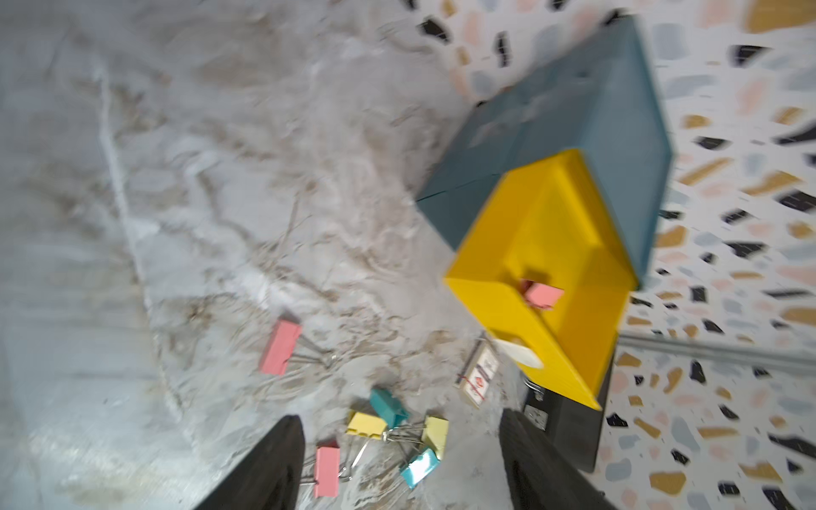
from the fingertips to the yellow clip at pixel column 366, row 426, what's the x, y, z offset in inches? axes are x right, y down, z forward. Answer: (-1.7, 5.2, 9.9)
